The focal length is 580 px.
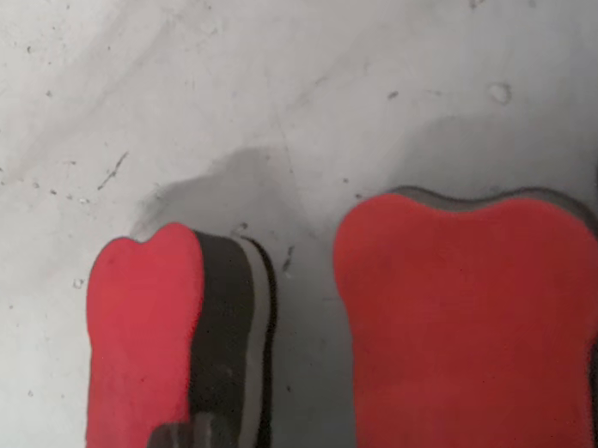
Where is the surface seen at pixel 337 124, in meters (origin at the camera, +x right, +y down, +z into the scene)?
(0.007, -0.019, 0.116)

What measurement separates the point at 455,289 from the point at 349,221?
18 millimetres

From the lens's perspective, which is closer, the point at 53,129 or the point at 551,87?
the point at 551,87

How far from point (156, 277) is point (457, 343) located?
4.8 cm

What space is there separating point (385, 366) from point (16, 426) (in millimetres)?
122

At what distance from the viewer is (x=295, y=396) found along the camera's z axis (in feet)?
0.426

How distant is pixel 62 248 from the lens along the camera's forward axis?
15.0 cm

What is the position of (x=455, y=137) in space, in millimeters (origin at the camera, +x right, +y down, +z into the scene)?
(27, -15, 109)

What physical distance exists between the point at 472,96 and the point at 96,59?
88mm

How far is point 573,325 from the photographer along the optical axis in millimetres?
89

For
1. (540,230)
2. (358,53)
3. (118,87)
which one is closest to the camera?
(540,230)

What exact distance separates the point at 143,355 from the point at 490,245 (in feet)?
0.188

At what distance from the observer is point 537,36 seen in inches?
3.99

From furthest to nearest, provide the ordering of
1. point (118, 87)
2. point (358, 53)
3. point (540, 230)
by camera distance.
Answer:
point (118, 87)
point (358, 53)
point (540, 230)

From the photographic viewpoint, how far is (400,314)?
97 mm

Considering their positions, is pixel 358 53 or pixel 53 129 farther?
pixel 53 129

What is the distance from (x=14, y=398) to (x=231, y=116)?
0.106 m

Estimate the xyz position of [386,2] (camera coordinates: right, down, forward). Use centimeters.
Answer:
(1.6, -3.9, 10.9)

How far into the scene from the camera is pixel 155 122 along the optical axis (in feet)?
0.434

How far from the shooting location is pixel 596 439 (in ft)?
0.309

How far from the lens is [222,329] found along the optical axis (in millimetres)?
98

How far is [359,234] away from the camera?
9.9cm
